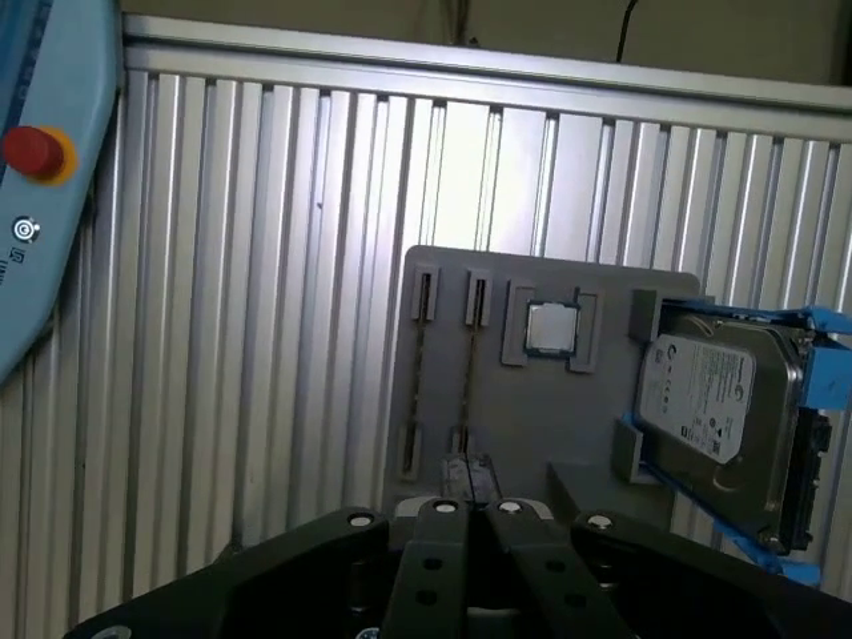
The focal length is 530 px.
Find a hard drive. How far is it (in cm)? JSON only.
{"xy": [735, 438], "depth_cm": 25.5}
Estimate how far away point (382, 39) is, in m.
0.358
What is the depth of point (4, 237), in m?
0.337
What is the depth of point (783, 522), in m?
0.226
